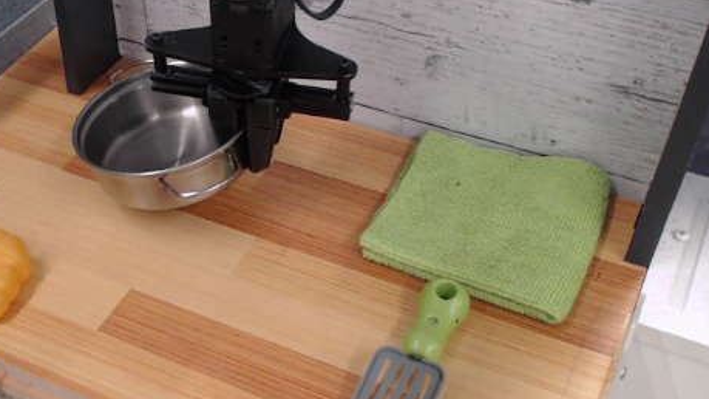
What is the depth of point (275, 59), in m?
0.436
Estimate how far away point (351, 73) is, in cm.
43.1
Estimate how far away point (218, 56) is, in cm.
43.4
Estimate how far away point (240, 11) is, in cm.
41.2
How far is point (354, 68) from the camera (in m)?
0.433
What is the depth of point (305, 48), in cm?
44.3
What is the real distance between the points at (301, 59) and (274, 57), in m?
0.014
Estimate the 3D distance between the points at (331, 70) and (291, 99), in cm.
2.8
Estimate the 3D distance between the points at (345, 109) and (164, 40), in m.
0.092
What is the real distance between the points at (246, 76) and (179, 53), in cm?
3.5
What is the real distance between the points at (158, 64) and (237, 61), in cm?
4.7
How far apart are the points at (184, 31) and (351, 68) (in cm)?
8.4
